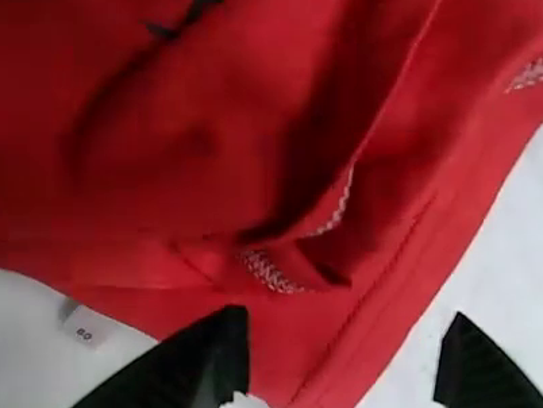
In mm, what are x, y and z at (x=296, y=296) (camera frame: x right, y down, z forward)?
(7, 27, 179)

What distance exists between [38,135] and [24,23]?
0.096ft

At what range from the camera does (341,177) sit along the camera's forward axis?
15.5cm

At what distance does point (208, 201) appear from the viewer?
0.519ft

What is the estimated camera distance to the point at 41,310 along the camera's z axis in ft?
0.61

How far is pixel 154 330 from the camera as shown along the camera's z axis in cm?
18.2

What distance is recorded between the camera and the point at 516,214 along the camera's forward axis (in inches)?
7.60

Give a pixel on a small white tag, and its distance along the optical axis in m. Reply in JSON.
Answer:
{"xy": [79, 320], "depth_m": 0.185}

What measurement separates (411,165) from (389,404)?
0.08 m

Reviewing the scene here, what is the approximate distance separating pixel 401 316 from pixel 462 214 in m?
0.04

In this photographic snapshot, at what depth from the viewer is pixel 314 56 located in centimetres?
15.9

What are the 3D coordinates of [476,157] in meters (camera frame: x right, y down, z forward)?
(0.057, -0.013, 0.172)

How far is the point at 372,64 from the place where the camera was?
0.507 ft

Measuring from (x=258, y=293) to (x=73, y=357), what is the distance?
0.06 metres

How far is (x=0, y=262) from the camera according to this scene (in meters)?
0.17
